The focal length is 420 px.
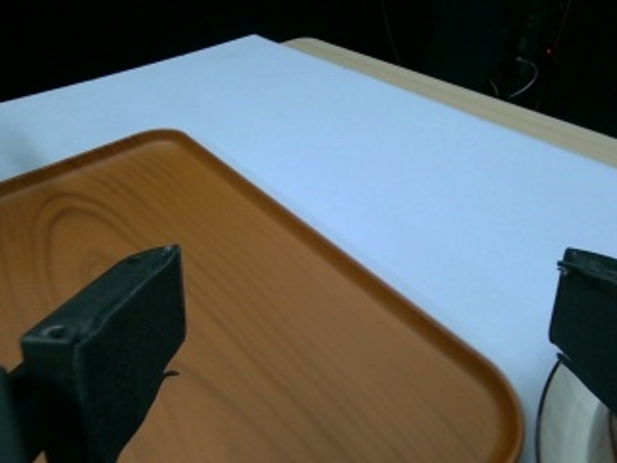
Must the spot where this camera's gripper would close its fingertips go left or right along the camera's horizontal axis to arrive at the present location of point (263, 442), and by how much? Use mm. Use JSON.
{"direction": "left", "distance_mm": 33}

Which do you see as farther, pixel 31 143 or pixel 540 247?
pixel 31 143

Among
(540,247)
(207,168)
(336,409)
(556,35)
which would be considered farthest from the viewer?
(556,35)

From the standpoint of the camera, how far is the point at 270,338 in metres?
0.226

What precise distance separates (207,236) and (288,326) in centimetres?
9.9

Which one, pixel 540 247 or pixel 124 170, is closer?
pixel 540 247

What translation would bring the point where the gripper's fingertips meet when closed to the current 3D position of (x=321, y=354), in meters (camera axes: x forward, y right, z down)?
(0.105, -0.007, 0.057)

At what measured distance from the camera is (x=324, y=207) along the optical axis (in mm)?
313

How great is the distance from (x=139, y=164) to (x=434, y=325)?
28.5cm

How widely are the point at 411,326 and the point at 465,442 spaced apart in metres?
0.062

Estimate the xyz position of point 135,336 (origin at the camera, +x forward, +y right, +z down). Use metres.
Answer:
(0.070, -0.029, 0.017)

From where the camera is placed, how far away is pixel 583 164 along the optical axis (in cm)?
33.5

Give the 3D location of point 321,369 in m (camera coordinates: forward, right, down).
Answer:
(0.210, 0.006, 0.069)

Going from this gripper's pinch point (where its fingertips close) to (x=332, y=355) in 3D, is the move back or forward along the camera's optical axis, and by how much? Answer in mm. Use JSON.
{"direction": "forward", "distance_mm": 104}

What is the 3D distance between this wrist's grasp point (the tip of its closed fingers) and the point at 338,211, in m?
0.198

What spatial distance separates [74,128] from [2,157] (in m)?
0.069

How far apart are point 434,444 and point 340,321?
77 mm

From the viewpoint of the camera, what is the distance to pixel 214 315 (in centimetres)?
24.1

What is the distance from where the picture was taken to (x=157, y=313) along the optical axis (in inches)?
3.05

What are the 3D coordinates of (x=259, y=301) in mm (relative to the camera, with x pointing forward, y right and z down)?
(245, -28, 41)

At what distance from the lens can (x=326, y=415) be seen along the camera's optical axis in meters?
0.192

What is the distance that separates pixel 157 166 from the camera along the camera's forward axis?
1.199 feet

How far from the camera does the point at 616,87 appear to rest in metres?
1.239

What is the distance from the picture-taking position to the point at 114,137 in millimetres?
415

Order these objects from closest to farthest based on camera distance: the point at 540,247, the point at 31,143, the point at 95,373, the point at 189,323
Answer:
the point at 95,373, the point at 189,323, the point at 540,247, the point at 31,143

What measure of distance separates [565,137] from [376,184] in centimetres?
22.4

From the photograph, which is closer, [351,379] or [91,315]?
[91,315]
